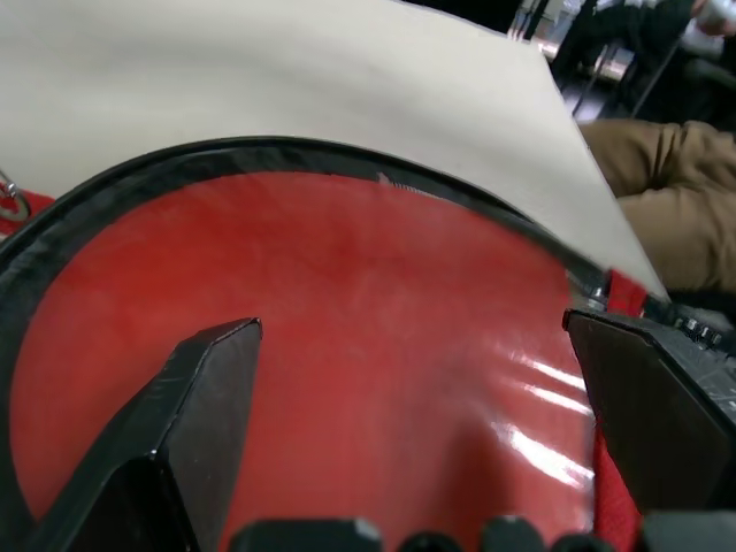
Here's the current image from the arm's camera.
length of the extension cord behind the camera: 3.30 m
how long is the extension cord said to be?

3.30 m

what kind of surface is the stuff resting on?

a white tabletop

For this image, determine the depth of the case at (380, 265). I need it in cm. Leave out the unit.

15.3

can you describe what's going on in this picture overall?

a big rounded red item with a black rim sits on a white tabletop, seen close up between two dark gripper fingers. there are red straps at its sides and shiny reflections on its surface. off to the right you can see someone's tan pants and a blurry, dim background.

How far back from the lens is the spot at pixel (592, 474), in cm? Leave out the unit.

11.4

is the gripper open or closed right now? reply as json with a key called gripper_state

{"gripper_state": "open"}

